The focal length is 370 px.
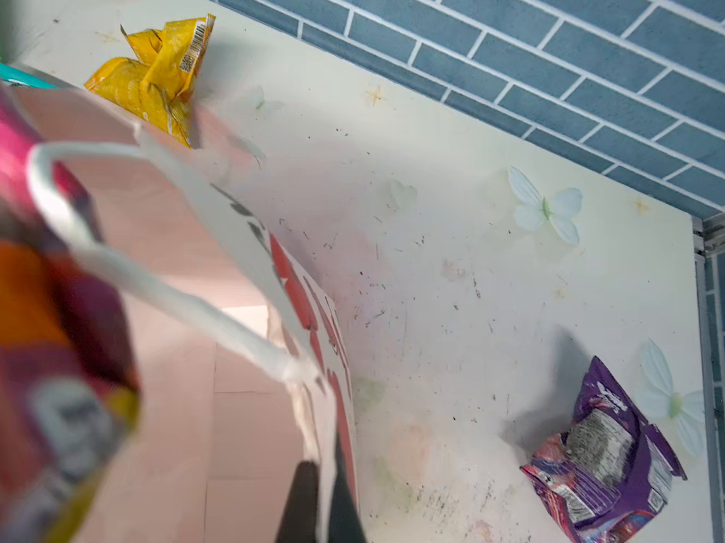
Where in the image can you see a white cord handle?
(132, 272)

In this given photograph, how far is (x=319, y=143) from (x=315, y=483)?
1.297 ft

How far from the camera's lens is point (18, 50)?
35.8 cm

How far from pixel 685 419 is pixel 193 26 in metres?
0.64

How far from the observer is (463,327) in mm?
407

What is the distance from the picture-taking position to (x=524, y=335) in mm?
425

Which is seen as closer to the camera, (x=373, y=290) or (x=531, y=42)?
(x=373, y=290)

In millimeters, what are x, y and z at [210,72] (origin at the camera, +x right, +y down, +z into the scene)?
(-181, -221, 419)

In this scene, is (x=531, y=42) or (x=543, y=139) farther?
(x=543, y=139)

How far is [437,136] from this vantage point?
19.09 inches

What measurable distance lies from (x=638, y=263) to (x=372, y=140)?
1.177ft

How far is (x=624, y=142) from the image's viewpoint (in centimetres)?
52.3

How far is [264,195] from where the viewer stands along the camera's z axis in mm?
389

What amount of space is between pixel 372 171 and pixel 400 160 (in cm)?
4.2

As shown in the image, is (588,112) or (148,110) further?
(588,112)

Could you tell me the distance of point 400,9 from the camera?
0.44 metres

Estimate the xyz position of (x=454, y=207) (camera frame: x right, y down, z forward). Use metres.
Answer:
(0.105, -0.071, 0.456)

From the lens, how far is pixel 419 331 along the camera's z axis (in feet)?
1.28
